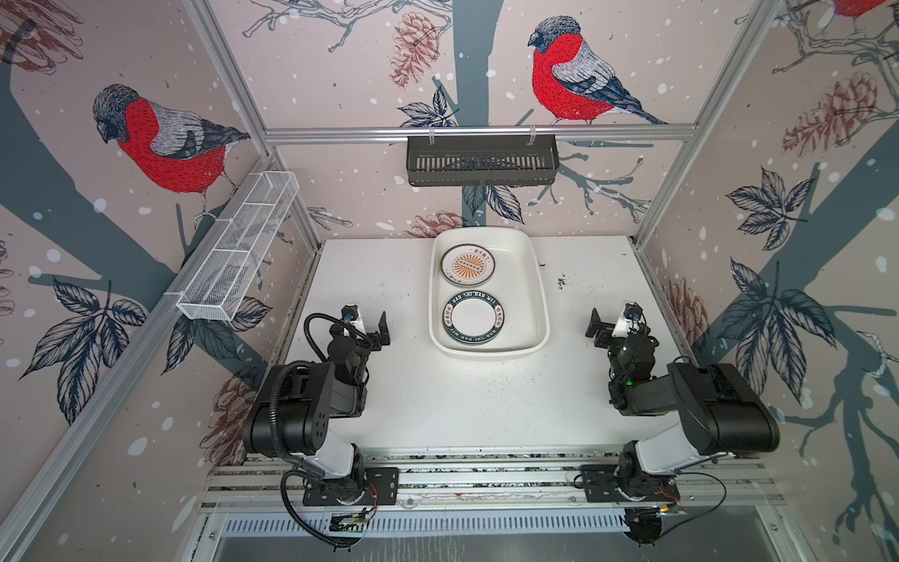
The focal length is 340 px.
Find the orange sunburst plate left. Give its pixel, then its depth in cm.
(464, 266), 113.3 cm
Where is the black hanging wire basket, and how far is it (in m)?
(431, 160), 0.956 m
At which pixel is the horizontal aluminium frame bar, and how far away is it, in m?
(478, 134), 0.927 m
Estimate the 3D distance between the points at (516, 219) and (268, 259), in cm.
81.3
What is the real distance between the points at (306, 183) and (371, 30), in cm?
49.6
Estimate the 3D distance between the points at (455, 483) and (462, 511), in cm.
5.7
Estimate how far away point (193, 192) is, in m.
0.74
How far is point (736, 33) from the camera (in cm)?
78.0
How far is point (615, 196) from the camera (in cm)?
114.0
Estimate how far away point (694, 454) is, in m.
0.50
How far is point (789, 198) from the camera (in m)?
0.67
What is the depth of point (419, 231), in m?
1.25
